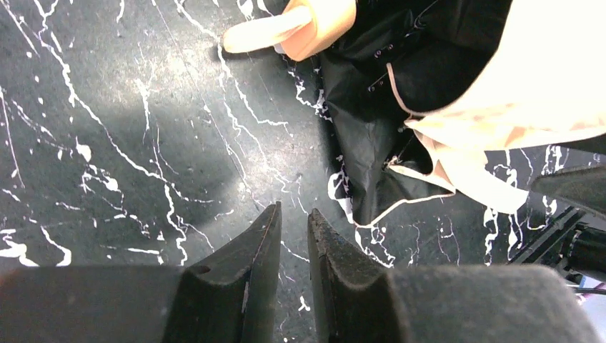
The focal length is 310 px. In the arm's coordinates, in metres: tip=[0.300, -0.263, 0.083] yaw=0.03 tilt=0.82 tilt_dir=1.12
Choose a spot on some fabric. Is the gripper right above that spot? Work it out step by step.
Fabric: pixel (446, 53)
Spot straight below the gripper: (250, 185)
Gap right in the picture ≈ 0.076 m
Gap up in the picture ≈ 0.077 m
Picture right, in the arm's axes = (cos(yaw), sin(yaw)) = (cos(0.03), sin(0.03)) = (1.000, 0.030)
Picture up, in the arm's axes = (-sin(yaw), cos(yaw)) = (-0.030, 1.000)
Move = gap right × picture right + gap up × picture up = 0.076 × (1.000, 0.030) + 0.077 × (-0.030, 1.000) = (0.074, 0.079) m
Goal = tip + move = (0.300, -0.263) + (0.074, 0.079) = (0.374, -0.184) m
Length of the move = √(0.074² + 0.079²) = 0.108 m
Lined up (within 0.02 m)? 0.108 ≥ 0.02, so no
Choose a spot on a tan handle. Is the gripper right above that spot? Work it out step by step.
Tan handle: pixel (255, 35)
Spot straight below the gripper: (250, 185)
Gap right in the picture ≈ -0.008 m
Gap up in the picture ≈ 0.086 m
Picture right, in the arm's axes = (cos(yaw), sin(yaw)) = (cos(0.03), sin(0.03)) = (1.000, 0.030)
Picture up, in the arm's axes = (-sin(yaw), cos(yaw)) = (-0.030, 1.000)
Move = gap right × picture right + gap up × picture up = -0.008 × (1.000, 0.030) + 0.086 × (-0.030, 1.000) = (-0.011, 0.086) m
Goal = tip + move = (0.300, -0.263) + (-0.011, 0.086) = (0.289, -0.177) m
Length of the move = √((-0.011)² + 0.086²) = 0.087 m
Lined up (within 0.02 m)? 0.087 ≥ 0.02, so no
